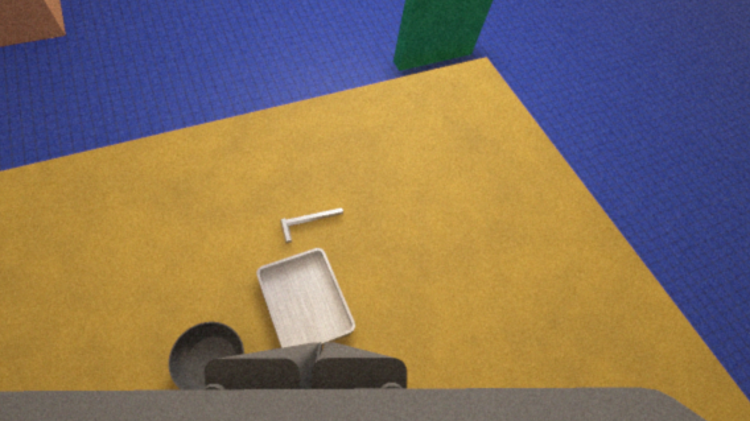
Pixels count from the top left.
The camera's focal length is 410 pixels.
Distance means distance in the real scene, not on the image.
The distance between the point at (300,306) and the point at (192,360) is 127 mm.
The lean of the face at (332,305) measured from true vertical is 89 degrees.
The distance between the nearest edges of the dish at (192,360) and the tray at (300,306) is 37 mm.
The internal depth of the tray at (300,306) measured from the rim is 12 mm.
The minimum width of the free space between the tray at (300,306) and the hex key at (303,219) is 24 mm.
